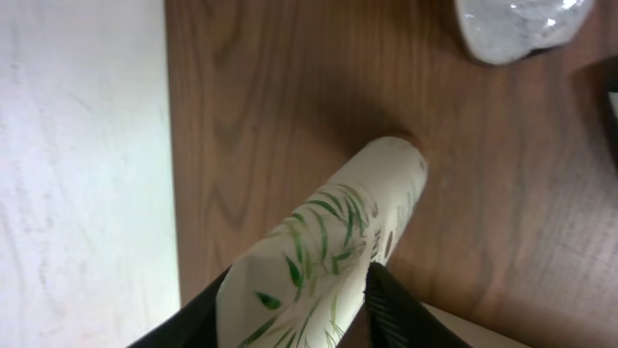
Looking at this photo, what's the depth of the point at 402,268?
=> 10.6 inches
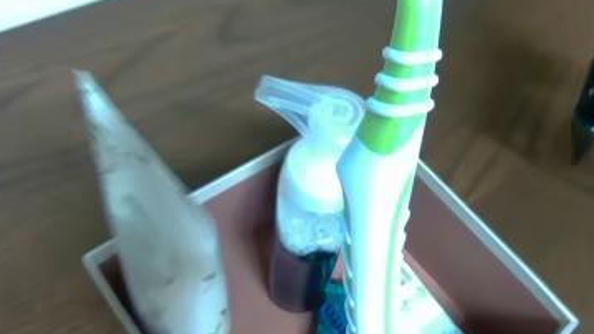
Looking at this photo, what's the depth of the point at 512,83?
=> 20.0 inches
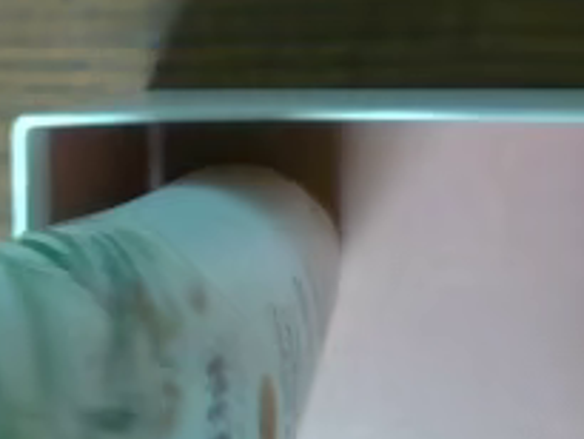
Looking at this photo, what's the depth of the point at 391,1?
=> 9.2 inches
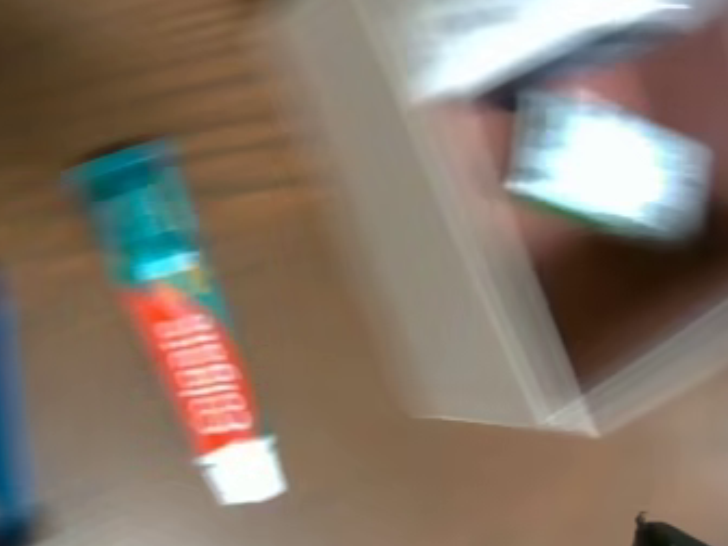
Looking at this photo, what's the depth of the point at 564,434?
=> 13.9 inches
